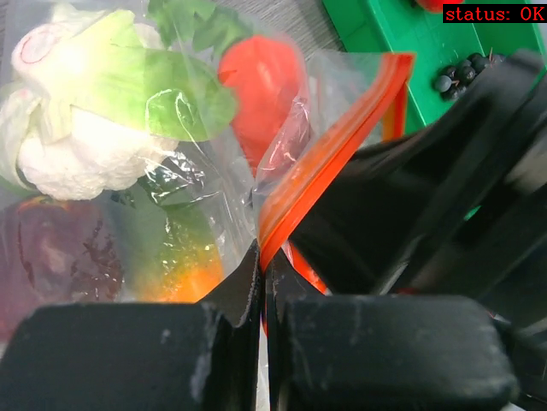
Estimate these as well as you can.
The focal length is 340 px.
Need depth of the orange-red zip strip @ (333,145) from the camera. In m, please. About 0.126 m.
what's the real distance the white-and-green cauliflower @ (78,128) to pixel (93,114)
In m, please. About 0.012 m apart.
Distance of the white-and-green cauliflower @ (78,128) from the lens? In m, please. Around 0.188 m.
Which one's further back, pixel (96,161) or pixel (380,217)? I think pixel (96,161).
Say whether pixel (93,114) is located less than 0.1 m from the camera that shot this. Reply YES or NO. NO.
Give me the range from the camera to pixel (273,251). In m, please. Around 0.121 m.
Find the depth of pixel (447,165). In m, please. The depth is 0.093 m.
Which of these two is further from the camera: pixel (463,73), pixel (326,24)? That's pixel (463,73).
